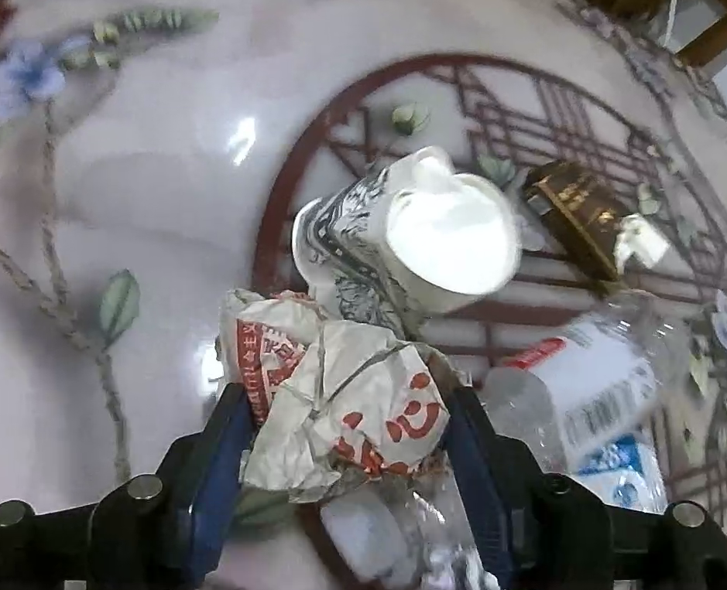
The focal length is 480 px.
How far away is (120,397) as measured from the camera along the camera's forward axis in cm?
15.8

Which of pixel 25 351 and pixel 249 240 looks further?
pixel 249 240

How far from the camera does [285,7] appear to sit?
268 millimetres

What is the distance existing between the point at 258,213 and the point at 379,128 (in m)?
0.090

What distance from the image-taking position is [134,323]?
17.0 centimetres

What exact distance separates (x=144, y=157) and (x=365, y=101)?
12.7 cm

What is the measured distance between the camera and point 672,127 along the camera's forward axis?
398mm

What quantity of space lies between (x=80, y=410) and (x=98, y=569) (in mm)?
117

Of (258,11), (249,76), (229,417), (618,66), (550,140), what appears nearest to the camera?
(229,417)

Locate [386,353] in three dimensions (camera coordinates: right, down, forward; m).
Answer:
(0.005, 0.014, 0.110)

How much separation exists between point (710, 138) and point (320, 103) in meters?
0.492

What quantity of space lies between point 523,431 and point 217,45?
0.823 ft

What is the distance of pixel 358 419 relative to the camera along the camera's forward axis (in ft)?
0.336

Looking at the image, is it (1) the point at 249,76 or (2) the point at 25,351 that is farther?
(1) the point at 249,76

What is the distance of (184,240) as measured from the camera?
0.622ft

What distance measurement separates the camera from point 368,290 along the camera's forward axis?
16.8 cm

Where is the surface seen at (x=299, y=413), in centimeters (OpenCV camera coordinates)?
(-1.4, 2.6, 10.1)

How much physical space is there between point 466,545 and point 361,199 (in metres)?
0.123

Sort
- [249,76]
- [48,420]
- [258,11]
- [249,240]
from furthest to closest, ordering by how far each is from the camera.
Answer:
[258,11] → [249,76] → [249,240] → [48,420]

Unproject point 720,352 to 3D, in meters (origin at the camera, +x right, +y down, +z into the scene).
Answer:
(0.274, 0.048, 0.288)

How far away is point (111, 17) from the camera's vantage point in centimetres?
22.1

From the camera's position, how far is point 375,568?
0.164 m
